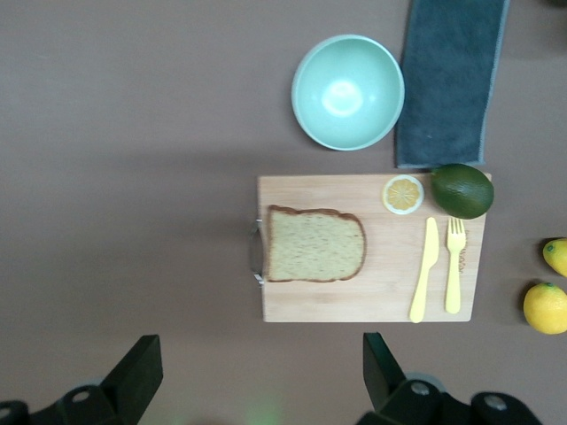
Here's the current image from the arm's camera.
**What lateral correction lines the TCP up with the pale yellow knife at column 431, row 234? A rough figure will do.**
230 mm to the right

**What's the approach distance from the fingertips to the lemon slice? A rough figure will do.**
330 mm

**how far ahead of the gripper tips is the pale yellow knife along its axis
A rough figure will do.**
339 mm

